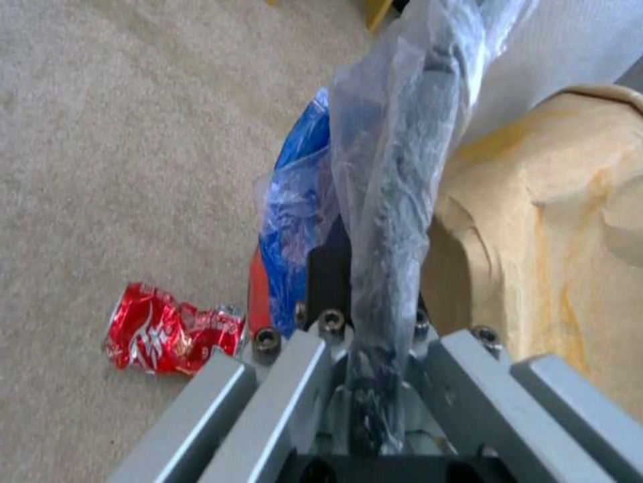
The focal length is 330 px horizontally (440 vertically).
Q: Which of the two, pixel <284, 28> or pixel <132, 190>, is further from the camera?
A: pixel <284, 28>
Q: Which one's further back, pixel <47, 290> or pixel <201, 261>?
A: pixel <201, 261>
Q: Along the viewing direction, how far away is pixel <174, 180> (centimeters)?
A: 42.5 cm
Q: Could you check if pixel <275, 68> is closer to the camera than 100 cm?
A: yep
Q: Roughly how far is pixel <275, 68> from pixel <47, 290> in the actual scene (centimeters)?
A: 46.8 cm
